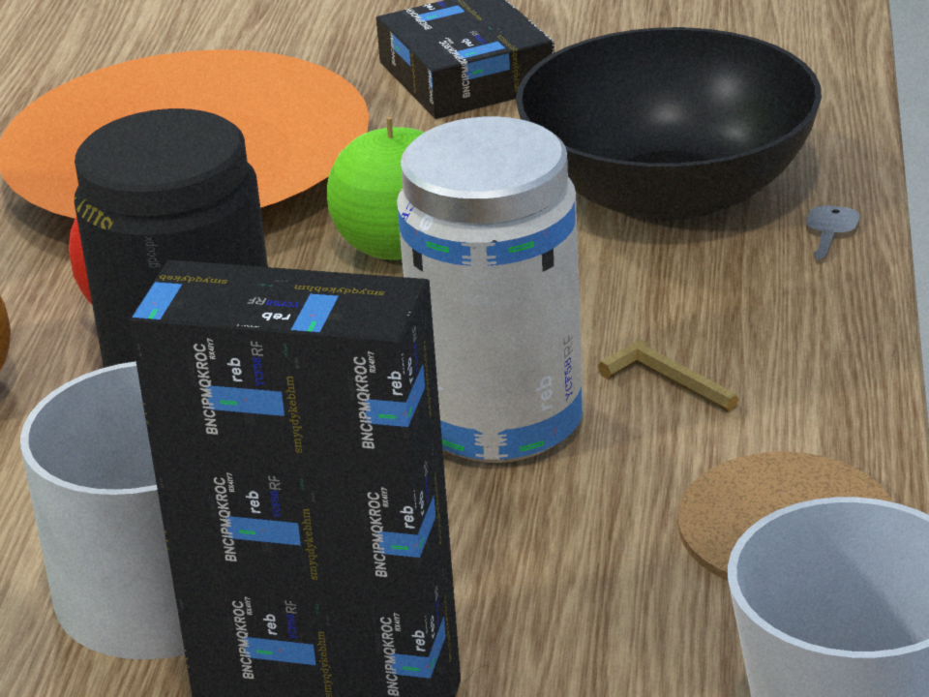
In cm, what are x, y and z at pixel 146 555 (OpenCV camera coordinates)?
(-11.6, 7.5, 81.4)

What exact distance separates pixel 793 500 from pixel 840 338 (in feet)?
0.42

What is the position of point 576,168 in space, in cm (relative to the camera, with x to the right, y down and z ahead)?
(5.3, -8.5, 105.3)

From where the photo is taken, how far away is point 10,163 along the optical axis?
1141mm

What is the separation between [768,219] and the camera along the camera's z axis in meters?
1.09

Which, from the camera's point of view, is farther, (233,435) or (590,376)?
(590,376)

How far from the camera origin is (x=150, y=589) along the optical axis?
32.40 inches

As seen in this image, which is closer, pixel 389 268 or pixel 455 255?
pixel 455 255

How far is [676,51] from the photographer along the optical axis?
115.4 centimetres

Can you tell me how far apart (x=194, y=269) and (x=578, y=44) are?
450 millimetres

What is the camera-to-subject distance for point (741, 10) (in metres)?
1.29

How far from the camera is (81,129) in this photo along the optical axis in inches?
46.85

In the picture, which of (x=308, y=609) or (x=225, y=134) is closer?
(x=308, y=609)

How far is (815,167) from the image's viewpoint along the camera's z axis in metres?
1.13

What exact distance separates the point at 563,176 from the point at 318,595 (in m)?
0.21

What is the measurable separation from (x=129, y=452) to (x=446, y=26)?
0.42 metres

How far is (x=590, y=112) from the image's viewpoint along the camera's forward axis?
1.15 m
